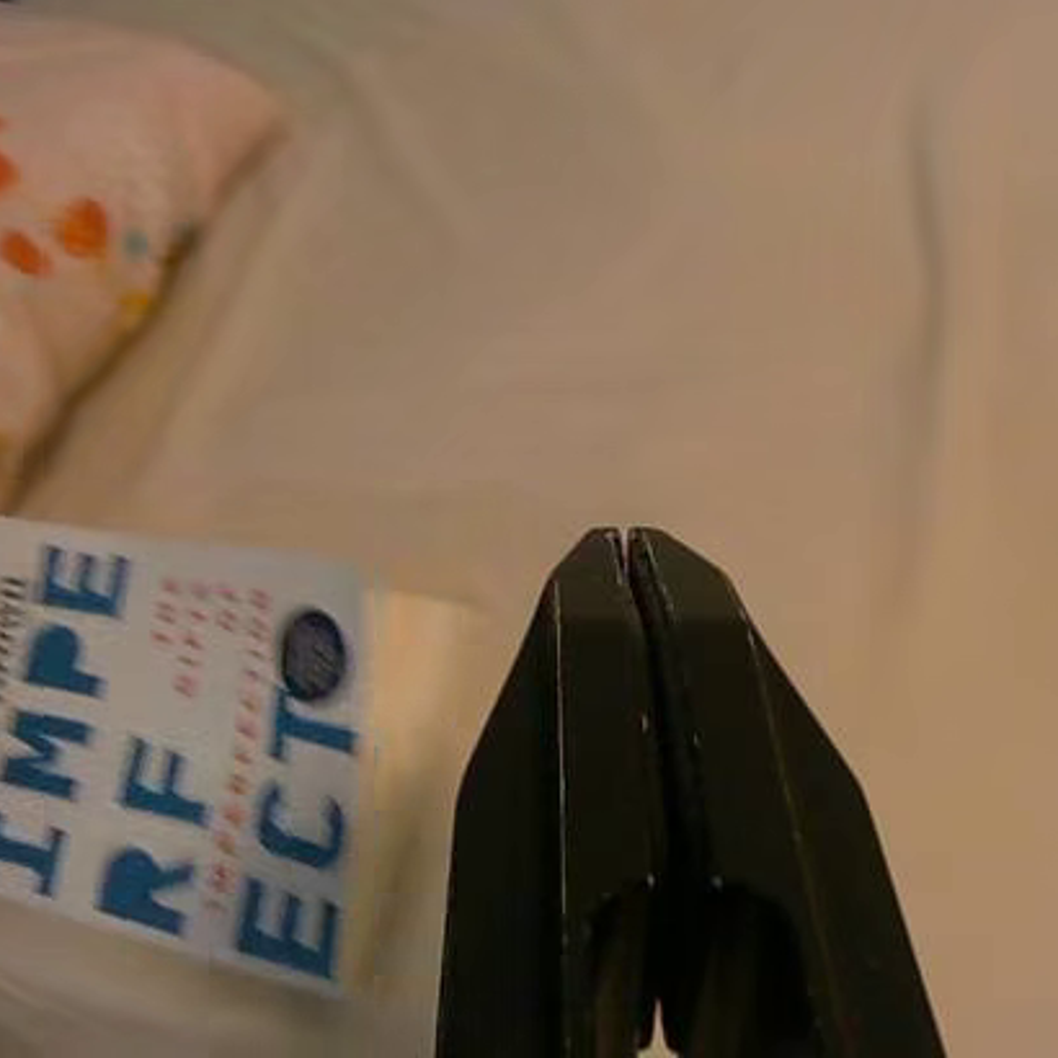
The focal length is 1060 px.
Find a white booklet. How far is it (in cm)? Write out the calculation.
Location: (145, 775)
Opposite edges: (124, 933), (186, 546)
Apparent size = √((186 - 124)² + (933 - 546)²) = 392 px
Real size ≈ 14.1 cm
Distance = focal length · real size / apparent size = 1060 · 14.1 / 392 = 38.1 cm
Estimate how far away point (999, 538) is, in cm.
42.4
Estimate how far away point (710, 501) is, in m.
0.456
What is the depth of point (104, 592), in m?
0.418
